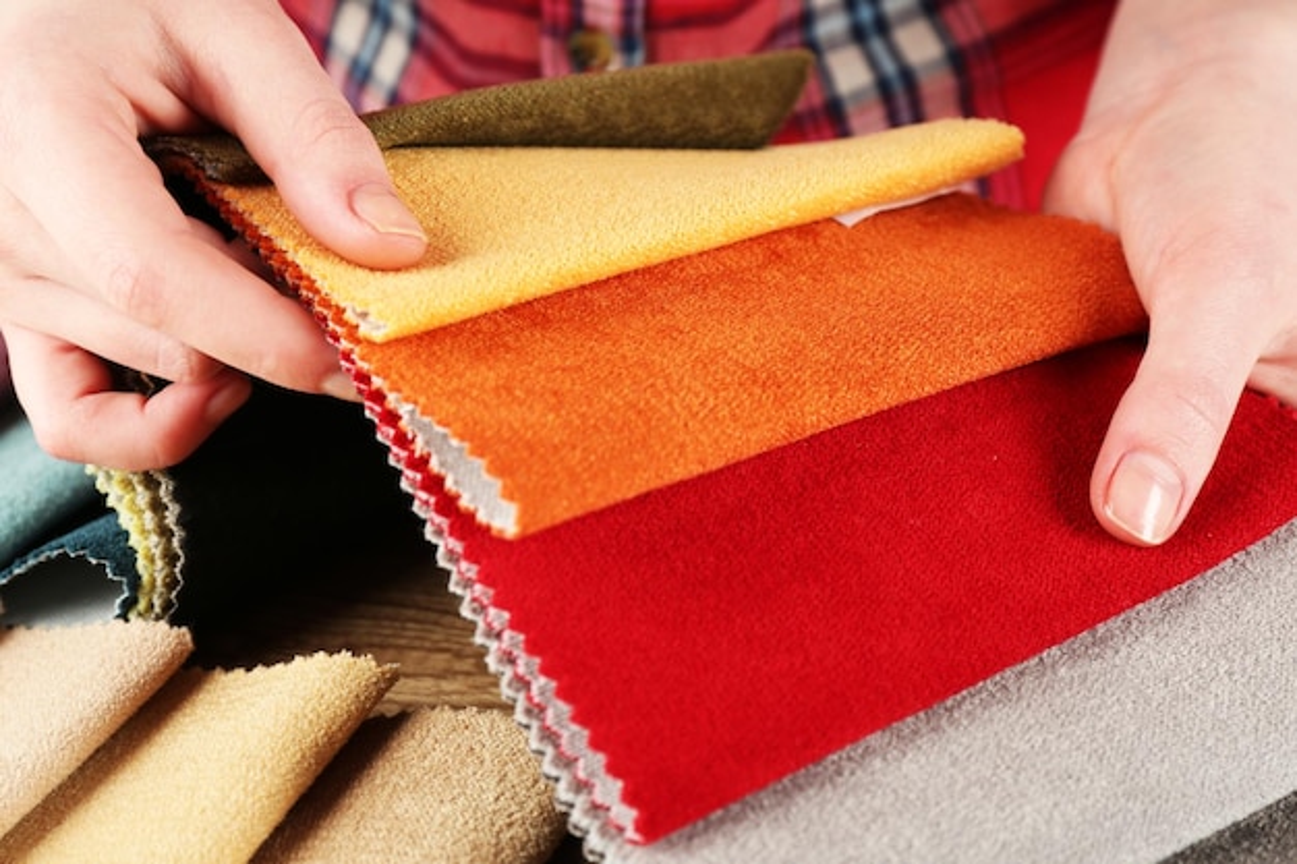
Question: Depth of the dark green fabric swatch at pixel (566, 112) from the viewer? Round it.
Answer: Roughly 46 centimetres

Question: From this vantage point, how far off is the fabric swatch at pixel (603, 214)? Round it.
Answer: Roughly 41 centimetres

